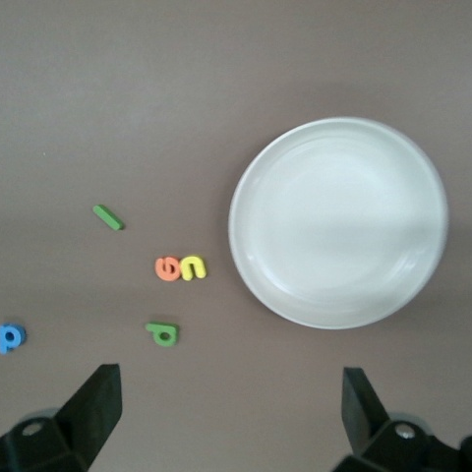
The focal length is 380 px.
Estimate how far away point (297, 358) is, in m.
0.411
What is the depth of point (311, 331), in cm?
40.4
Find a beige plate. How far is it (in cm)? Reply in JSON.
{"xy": [338, 222], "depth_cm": 37.2}
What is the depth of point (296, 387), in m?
0.418
